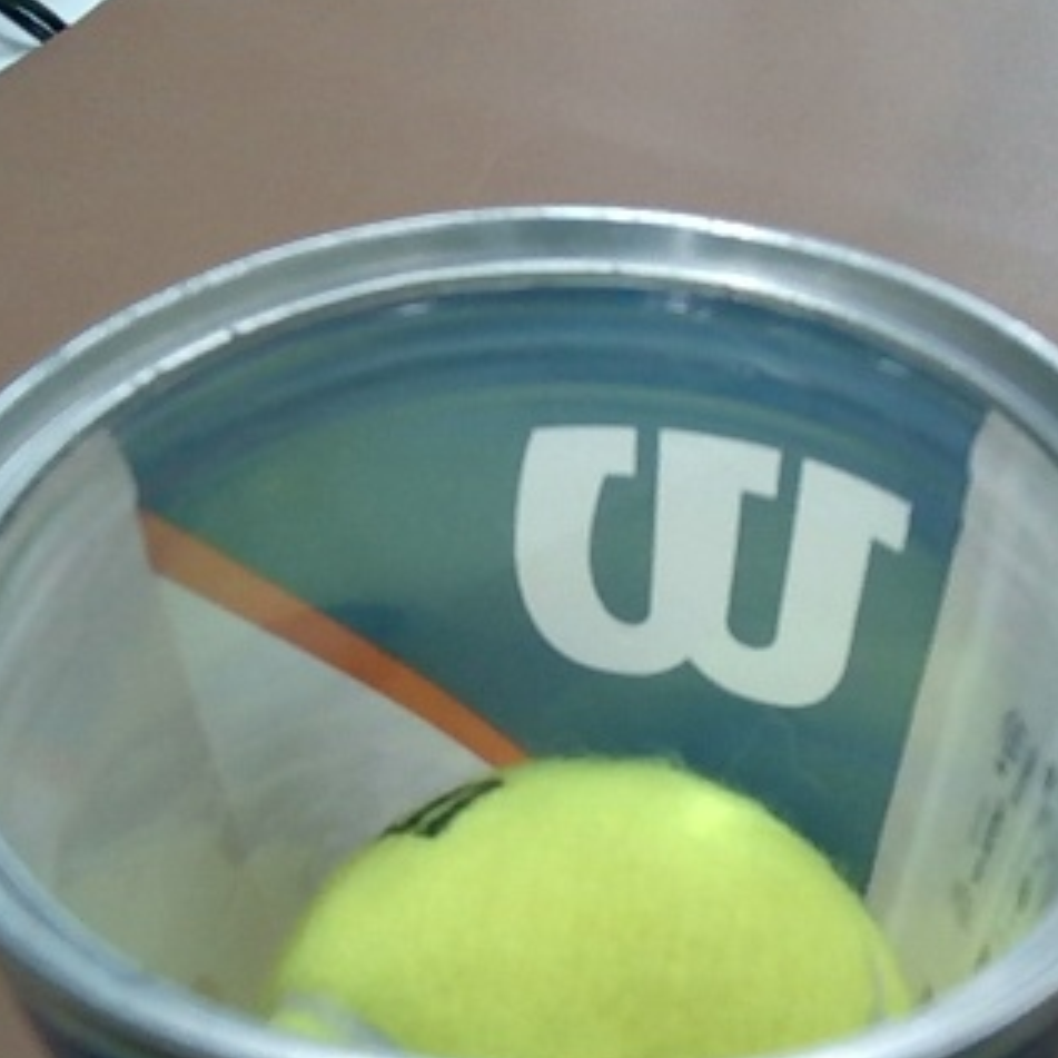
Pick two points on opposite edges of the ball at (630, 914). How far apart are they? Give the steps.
True size: about 6.5 cm
Endpoints: (308, 914), (866, 914)
Size in the image = 866 - 308 = 558 px
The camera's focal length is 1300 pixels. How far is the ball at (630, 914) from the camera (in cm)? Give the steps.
Distance = focal length * true size / size in the image = 1300 * 6.5 / 558 = 15.1 cm
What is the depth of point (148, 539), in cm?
11.8
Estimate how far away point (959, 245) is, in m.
0.450
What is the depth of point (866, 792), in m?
0.144
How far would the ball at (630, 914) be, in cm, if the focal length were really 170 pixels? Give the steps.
Distance = focal length * true size / size in the image = 170 * 6.5 / 558 = 2.0 cm
